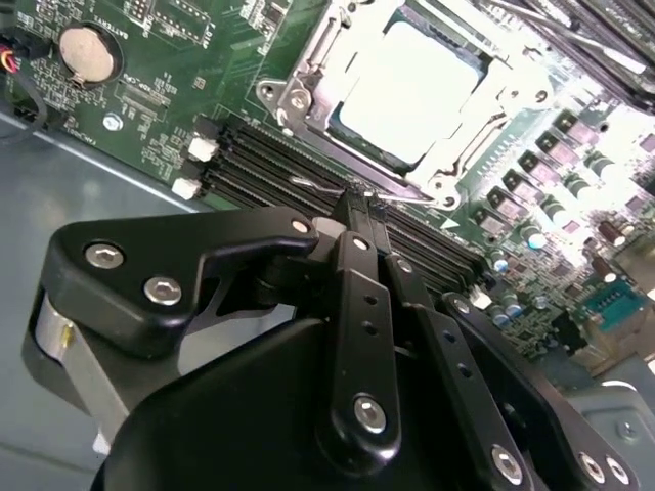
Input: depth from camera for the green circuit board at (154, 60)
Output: Roughly 6.3 inches
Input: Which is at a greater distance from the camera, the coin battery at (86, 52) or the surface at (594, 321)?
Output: The surface at (594, 321)
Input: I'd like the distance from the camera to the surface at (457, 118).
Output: Roughly 6.3 inches
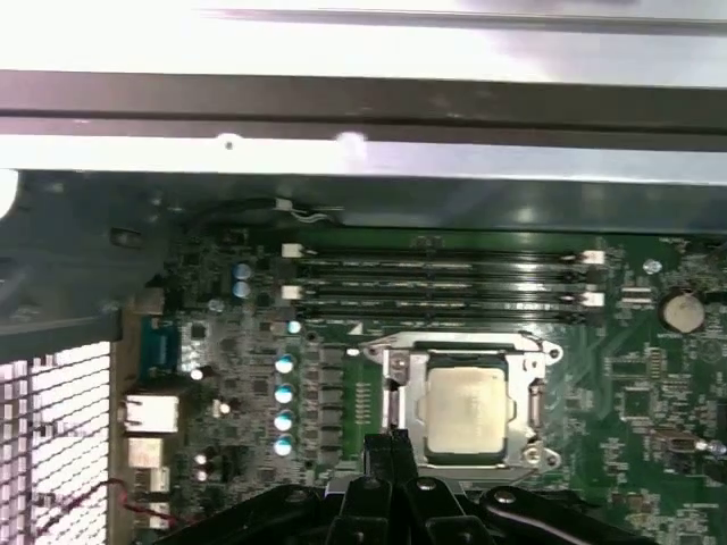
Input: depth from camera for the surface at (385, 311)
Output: Roughly 9.2 inches
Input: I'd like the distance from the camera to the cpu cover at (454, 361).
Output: Roughly 9.0 inches
